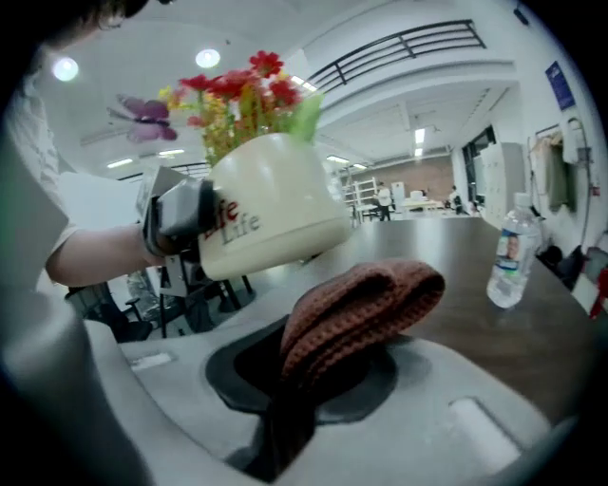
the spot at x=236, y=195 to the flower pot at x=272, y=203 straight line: 2 centimeters
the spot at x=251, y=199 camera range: 7 centimeters
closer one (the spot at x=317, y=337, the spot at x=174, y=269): the spot at x=317, y=337
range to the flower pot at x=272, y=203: 7 centimeters
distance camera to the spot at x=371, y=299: 6 centimeters
